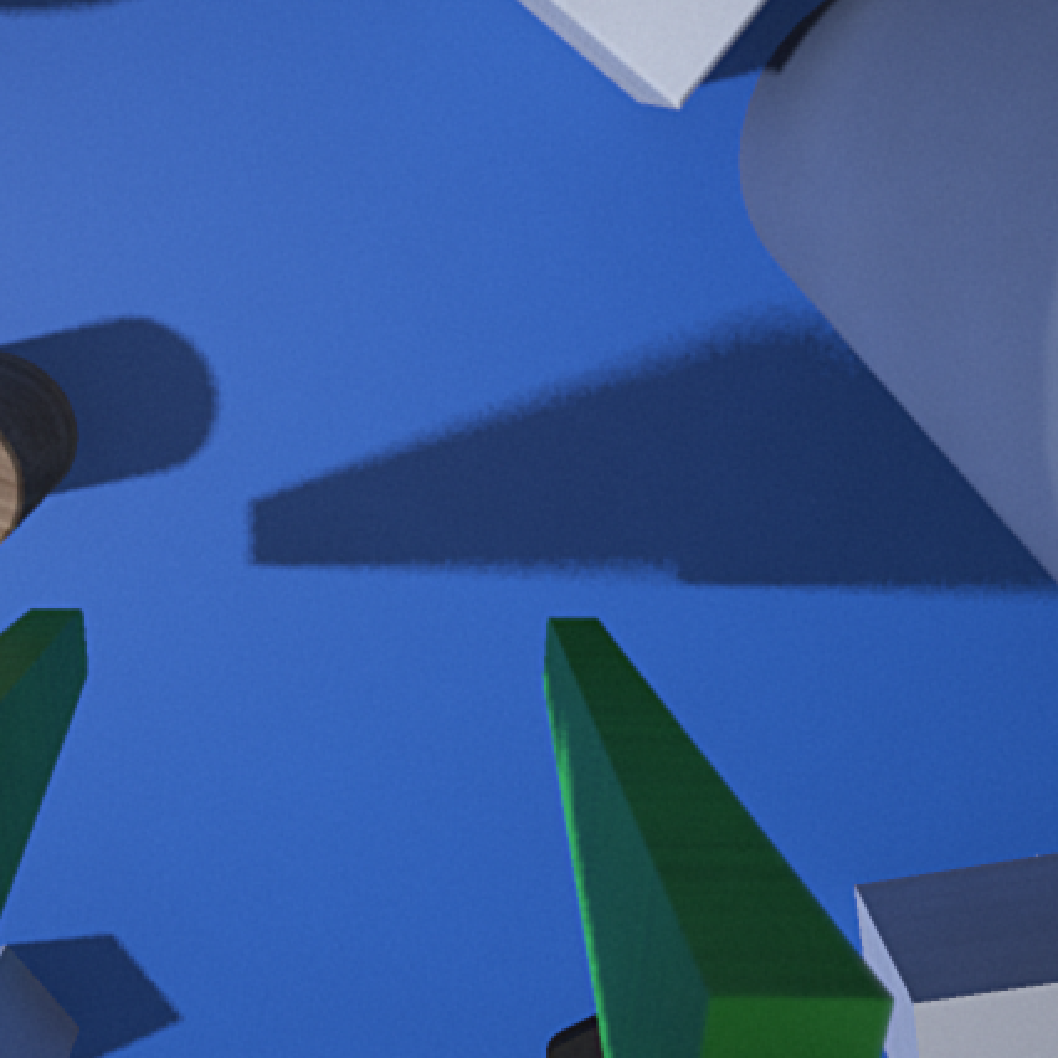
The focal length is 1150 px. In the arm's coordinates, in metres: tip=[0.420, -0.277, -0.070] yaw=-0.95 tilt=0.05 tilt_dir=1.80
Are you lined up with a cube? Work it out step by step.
Cube: at (13, 1021)
Where the gripper would land: (333, 569)
Error right in the image ≈ -0.058 m
Error up in the image ≈ -0.088 m
Image right, in the arm's axes = (cos(yaw), sin(yaw)) = (cos(-0.95), sin(-0.95)) = (0.582, -0.813)
Image up, in the arm's axes = (-sin(yaw), cos(yaw)) = (0.813, 0.582)
Move = error right × image right + error up × image up = -0.058 × (0.582, -0.813) + (-0.088) × (0.813, 0.582) = (-0.105, -0.004) m
Goal = tip + move = (0.420, -0.277) + (-0.105, -0.004) = (0.315, -0.281) m
Distance to move = √((-0.105)² + (-0.004)²) = 0.105 m
Lined up (within 0.02 m)? 0.105 ≥ 0.02, so no
